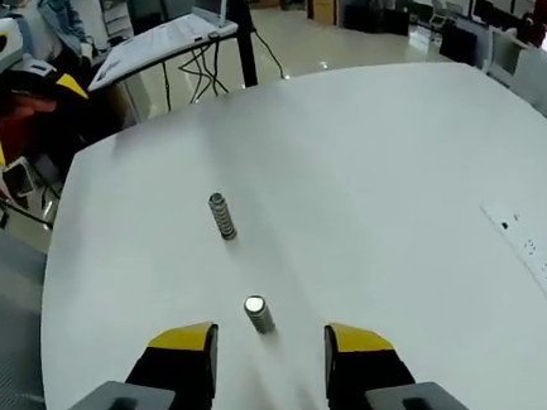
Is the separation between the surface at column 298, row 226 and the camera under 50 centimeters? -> Yes
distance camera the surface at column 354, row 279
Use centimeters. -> Seen from the camera, the surface at column 354, row 279 lies at a depth of 23.2 centimeters.
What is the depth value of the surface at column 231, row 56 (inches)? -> The surface at column 231, row 56 lies at roughly 119.6 inches from the camera.
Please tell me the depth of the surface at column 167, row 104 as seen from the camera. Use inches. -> The depth of the surface at column 167, row 104 is 89.9 inches.
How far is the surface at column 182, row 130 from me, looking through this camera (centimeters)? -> In camera coordinates, the surface at column 182, row 130 has a depth of 43.1 centimeters.
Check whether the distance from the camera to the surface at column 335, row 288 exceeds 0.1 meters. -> Yes
